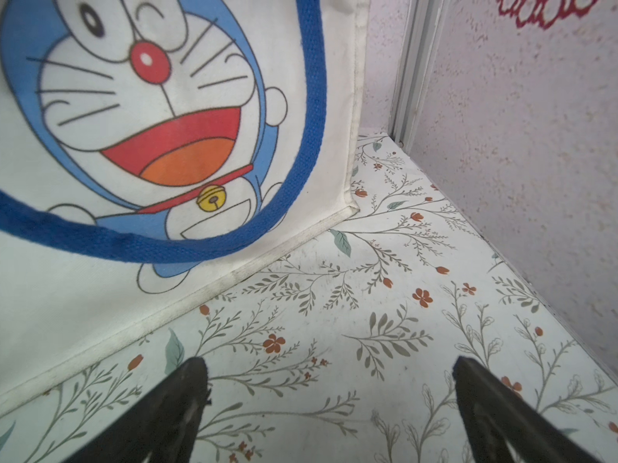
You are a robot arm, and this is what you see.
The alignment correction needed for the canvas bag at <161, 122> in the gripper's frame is 0.093 metres to the left and 0.072 metres up.
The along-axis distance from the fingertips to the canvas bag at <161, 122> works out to 0.085 metres.
